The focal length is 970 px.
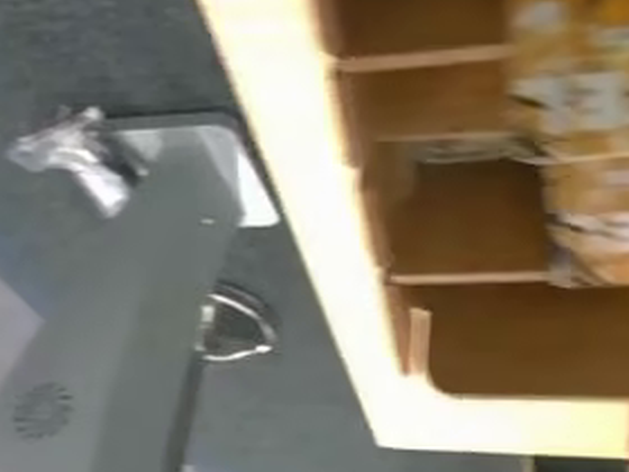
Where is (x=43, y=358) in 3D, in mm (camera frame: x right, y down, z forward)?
(-431, 199, 1562)

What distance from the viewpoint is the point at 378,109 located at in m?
0.20

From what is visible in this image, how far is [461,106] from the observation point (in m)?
0.20

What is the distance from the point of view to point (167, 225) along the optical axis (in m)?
1.63

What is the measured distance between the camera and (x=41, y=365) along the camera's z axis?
155.7 cm

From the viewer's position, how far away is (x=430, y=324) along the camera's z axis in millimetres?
224

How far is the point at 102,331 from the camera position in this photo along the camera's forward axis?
1.55m

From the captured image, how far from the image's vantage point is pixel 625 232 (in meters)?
0.19

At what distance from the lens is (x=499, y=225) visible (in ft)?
0.68

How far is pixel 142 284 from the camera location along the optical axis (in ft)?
5.19

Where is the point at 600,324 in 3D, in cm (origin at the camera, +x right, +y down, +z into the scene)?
(6.4, 2.0, 21.3)

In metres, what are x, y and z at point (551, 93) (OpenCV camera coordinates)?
(0.041, -0.024, 0.167)
